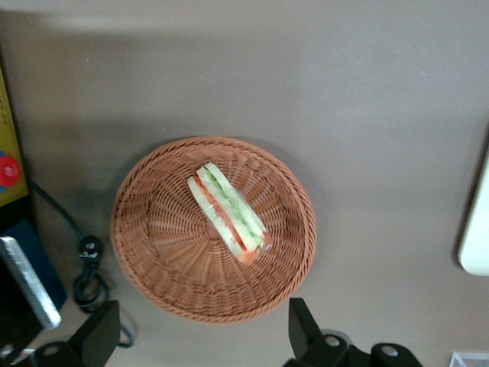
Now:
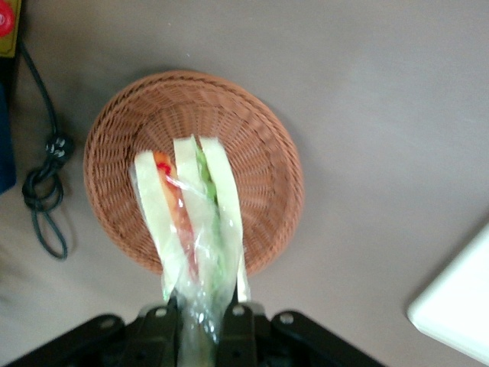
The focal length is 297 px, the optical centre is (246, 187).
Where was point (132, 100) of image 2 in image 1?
[134, 186]
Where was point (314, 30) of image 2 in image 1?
[255, 63]
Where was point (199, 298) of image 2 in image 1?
moved
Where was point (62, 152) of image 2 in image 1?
[94, 253]
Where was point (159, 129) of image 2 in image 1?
[165, 198]
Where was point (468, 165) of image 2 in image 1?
[440, 110]
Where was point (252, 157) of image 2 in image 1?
[254, 186]
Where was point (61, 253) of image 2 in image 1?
[128, 341]
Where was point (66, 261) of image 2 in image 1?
[134, 346]
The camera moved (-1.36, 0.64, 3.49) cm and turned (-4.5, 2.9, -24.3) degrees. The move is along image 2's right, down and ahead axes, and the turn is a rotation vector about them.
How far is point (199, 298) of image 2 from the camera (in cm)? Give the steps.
In image 1: it moved, so can't triangulate
Depth: about 12.6 cm
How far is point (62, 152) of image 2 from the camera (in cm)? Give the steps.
In image 1: (94, 253)
Lens distortion: small
Without the rotation = (94, 253) rotated by (4.5, -2.9, 24.3) degrees = (67, 158)
Parallax in y = 158 - 152 = 6 px, too small to triangulate
Depth: about 42.1 cm
